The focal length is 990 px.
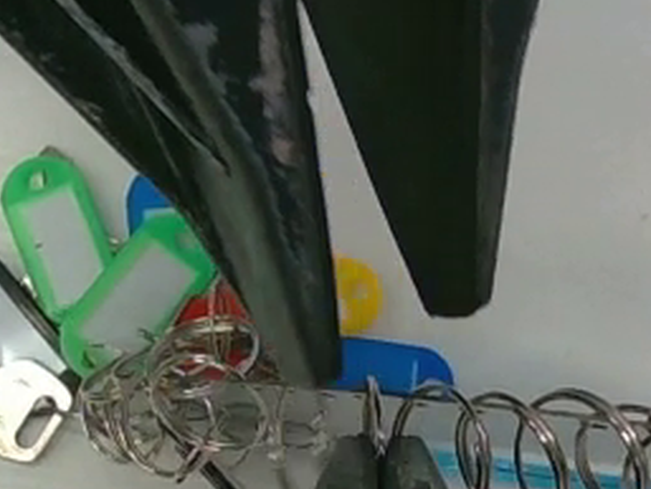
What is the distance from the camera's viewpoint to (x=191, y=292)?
253 mm

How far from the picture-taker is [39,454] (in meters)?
0.25

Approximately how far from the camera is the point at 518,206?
0.973ft

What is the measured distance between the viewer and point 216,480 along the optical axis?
25.6 centimetres

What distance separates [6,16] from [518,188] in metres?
0.19

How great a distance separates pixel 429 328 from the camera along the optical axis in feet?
0.92

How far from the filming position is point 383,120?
5.45 inches

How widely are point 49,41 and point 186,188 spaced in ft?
0.09

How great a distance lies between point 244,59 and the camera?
9.9cm

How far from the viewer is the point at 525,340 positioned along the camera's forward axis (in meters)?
0.28

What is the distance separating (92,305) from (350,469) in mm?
141

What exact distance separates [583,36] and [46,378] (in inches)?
7.59

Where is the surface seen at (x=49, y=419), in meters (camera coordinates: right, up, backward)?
(-0.070, -0.045, -0.255)

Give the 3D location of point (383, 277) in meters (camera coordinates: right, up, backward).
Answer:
(0.017, -0.010, -0.282)

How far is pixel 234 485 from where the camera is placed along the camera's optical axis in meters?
0.26

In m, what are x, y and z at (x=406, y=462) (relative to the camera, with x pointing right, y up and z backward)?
(0.011, -0.028, -0.126)

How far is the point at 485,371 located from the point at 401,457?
0.16 metres
